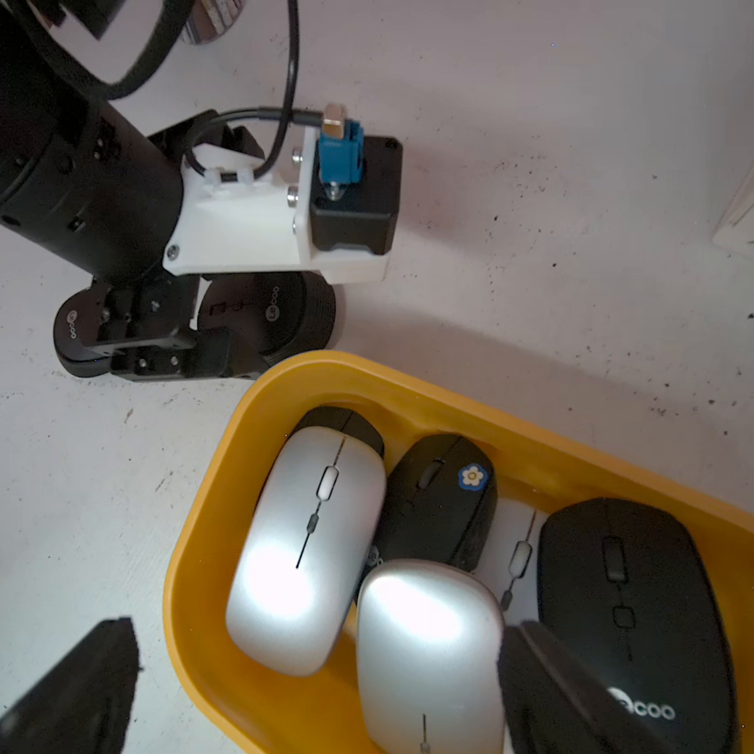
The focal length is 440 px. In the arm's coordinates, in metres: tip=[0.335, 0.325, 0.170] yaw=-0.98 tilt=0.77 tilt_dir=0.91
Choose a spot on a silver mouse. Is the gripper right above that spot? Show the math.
Silver mouse: pixel (309, 549)
Going straight down, the gripper lands at: (396, 588)
Offset right in the image ~ -0.041 m
Offset up in the image ~ 0.013 m
Image right, in the arm's axes = (cos(yaw), sin(yaw)) = (cos(-0.98), sin(-0.98)) = (0.557, -0.830)
Image up, in the arm's axes = (-sin(yaw), cos(yaw)) = (0.830, 0.557)
Move = offset right * image right + offset up * image up = -0.041 * (0.557, -0.830) + 0.013 * (0.830, 0.557) = (-0.012, 0.041) m
New position = tip + move = (0.335, 0.325) + (-0.012, 0.041) = (0.323, 0.366) m
Distance to move = sqrt((-0.012)**2 + 0.041**2) = 0.043 m
Lined up (within 0.02 m)? 0.043 >= 0.02, so no
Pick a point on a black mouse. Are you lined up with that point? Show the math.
Black mouse: pixel (263, 311)
Going straight down, the gripper lands at: (396, 588)
Offset right in the image ~ -0.082 m
Offset up in the image ~ 0.139 m
Image right, in the arm's axes = (cos(yaw), sin(yaw)) = (cos(-0.98), sin(-0.98)) = (0.557, -0.830)
Image up, in the arm's axes = (-sin(yaw), cos(yaw)) = (0.830, 0.557)
Move = offset right * image right + offset up * image up = -0.082 * (0.557, -0.830) + 0.139 * (0.830, 0.557) = (0.070, 0.145) m
New position = tip + move = (0.335, 0.325) + (0.070, 0.145) = (0.405, 0.470) m
Distance to move = sqrt(0.070**2 + 0.145**2) = 0.161 m
Lined up (within 0.02 m)? 0.161 >= 0.02, so no
